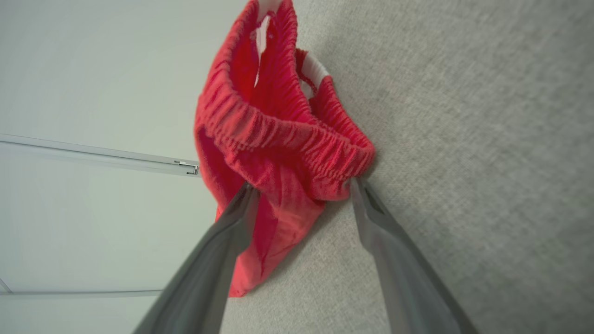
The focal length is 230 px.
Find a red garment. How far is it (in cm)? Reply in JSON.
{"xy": [281, 142], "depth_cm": 8.8}
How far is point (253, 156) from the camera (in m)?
0.090
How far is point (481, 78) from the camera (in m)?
0.065
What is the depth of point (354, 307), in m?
0.103
